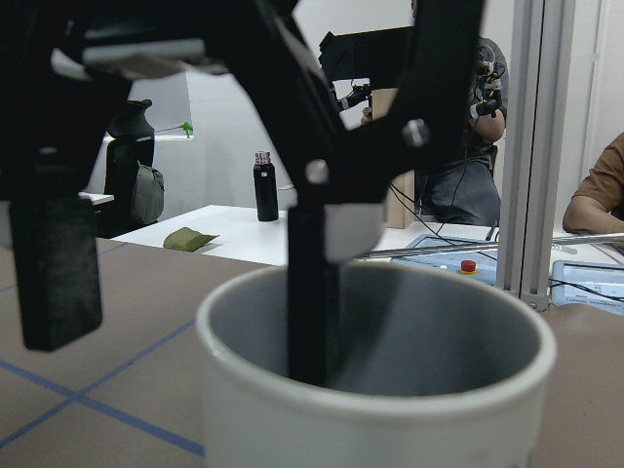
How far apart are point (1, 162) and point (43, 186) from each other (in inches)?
0.68

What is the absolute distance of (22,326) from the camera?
201 millimetres

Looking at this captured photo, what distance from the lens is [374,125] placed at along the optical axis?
0.545ft

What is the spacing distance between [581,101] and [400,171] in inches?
93.29

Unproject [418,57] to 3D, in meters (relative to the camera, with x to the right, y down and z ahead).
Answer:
(0.036, -0.060, 0.155)

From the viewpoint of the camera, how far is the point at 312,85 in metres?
0.16

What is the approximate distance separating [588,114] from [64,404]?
2.37m

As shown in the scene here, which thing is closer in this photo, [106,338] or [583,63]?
[106,338]

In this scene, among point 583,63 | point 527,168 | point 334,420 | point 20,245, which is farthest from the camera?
point 583,63

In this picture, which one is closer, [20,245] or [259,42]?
[259,42]

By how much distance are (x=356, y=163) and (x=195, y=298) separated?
583mm

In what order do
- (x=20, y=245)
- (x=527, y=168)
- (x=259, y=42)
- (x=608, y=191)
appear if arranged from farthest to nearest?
(x=608, y=191) > (x=527, y=168) > (x=20, y=245) > (x=259, y=42)

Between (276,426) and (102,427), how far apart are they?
414 mm

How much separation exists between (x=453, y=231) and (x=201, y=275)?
2.398 ft

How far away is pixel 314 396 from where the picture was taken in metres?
0.09

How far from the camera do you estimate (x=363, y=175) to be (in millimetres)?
167

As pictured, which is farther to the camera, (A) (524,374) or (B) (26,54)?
(B) (26,54)

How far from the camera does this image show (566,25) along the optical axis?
487 millimetres

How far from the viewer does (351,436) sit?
9.1cm

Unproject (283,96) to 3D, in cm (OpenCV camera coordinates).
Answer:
(-1.0, -4.7, 15.6)

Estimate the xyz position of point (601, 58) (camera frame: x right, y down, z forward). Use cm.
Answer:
(129.9, -78.8, 202.6)

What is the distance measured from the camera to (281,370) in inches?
6.73

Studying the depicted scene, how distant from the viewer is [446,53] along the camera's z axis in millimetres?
152
